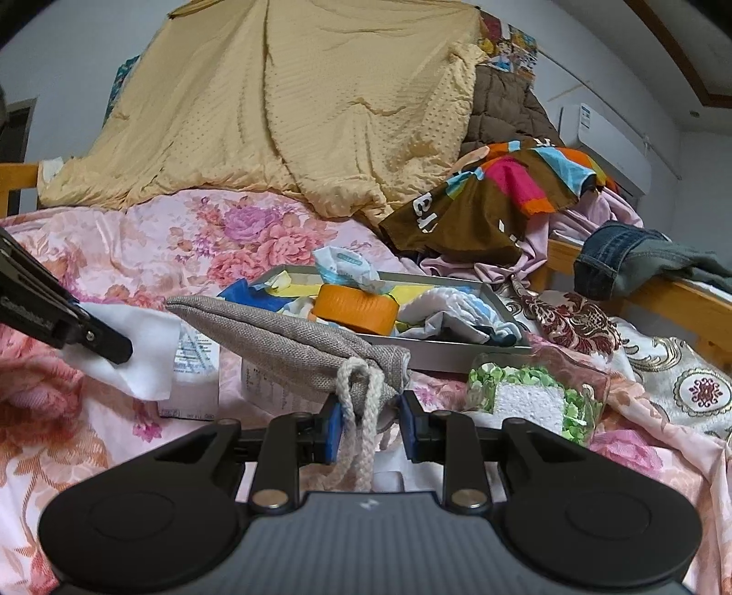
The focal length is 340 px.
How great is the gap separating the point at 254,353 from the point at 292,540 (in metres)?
0.113

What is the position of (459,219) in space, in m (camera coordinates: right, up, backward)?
(0.177, 0.195, -0.643)

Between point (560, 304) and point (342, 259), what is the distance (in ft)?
1.097

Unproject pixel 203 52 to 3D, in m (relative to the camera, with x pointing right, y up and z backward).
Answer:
(-0.592, 0.934, -0.810)

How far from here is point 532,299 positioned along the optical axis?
0.461 m

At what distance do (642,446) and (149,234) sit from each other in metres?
0.813

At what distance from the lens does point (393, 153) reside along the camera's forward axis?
88.6 cm

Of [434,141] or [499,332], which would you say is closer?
[499,332]

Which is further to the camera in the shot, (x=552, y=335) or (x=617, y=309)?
(x=617, y=309)

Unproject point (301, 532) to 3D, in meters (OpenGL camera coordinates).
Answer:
(-0.011, -0.035, -0.047)

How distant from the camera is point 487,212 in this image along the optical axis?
60.2 cm

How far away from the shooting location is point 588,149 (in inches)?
51.39

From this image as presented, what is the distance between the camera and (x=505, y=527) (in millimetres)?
46

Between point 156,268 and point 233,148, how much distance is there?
50.4 cm

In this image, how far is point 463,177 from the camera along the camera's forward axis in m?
0.752

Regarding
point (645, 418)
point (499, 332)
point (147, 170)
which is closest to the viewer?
point (645, 418)

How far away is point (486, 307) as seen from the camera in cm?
37.6

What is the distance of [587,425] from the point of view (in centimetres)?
22.5

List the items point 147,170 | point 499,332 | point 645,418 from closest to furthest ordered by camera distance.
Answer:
1. point 645,418
2. point 499,332
3. point 147,170

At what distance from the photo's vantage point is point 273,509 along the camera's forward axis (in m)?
0.053

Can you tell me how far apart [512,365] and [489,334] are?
0.126 feet

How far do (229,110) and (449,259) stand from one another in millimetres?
776

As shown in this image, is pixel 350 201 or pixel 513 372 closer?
pixel 513 372
